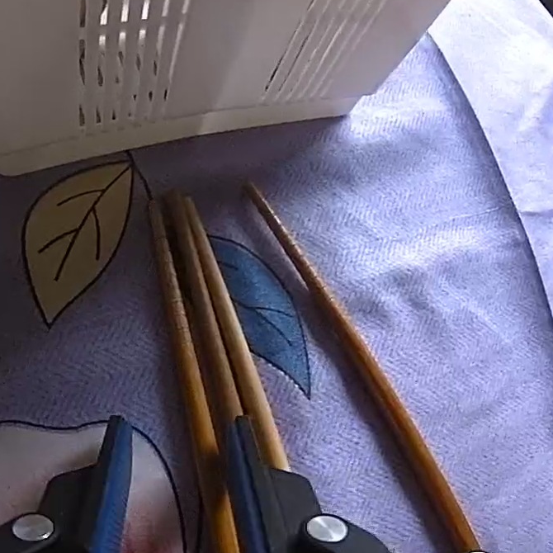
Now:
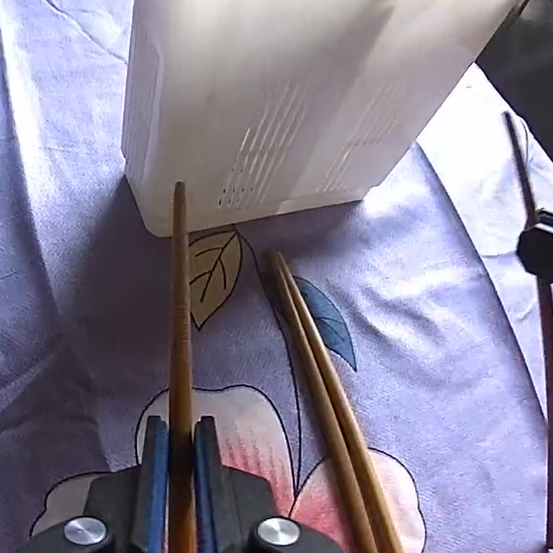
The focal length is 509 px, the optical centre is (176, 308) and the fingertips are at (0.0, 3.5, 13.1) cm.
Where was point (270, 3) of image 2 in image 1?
out of view
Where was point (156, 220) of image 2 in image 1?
out of view
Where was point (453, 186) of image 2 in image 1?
[482, 106]
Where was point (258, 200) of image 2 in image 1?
[157, 109]
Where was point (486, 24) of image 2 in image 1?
out of view
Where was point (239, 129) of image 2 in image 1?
out of view
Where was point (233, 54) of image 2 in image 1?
out of view
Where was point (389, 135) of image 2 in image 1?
[385, 12]
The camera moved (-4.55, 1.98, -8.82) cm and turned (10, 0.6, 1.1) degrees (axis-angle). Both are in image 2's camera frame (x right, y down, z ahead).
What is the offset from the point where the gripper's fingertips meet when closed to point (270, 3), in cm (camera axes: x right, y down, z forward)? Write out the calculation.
Match in image 1: out of view, so can't triangulate
Depth ~ 12.2 cm
Right of the camera ~ 2.6 cm
Down from the camera ~ -8.5 cm
Offset = (right, down, depth) - fingertips = (2.6, -8.5, 12.2) - (0.0, 3.5, 13.1) = (2.6, -12.0, -0.9) cm
Would closing now pinch that exact spot? no
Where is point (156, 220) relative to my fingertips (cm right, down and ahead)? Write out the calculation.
Match in image 1: out of view, so can't triangulate
Depth ~ 22.3 cm
Right of the camera = (x - centre x) * depth / focal length = (156 - 176) * 22.3 / 509 = -0.9 cm
Down from the camera = (y - centre y) * depth / focal length = (220 - 308) * 22.3 / 509 = -3.9 cm
Offset = (right, down, depth) - fingertips = (-0.9, -3.9, 22.3) - (0.0, 3.5, 13.1) = (-0.9, -7.4, 9.2) cm
Would closing now pinch that exact spot? no
